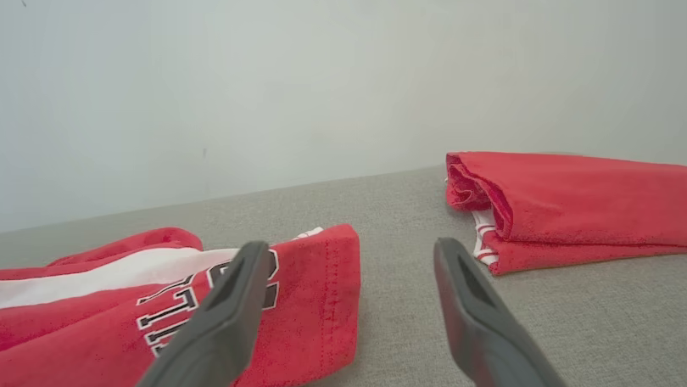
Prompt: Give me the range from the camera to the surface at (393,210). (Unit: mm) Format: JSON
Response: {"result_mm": 344}

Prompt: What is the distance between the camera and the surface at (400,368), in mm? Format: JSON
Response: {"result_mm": 213}

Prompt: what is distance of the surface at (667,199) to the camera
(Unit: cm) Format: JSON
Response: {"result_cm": 27.6}

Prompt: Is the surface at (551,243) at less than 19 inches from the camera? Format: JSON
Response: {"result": true}

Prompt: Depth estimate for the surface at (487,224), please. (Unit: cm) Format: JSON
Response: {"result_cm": 29.9}

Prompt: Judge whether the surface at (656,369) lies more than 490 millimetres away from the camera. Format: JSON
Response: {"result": false}

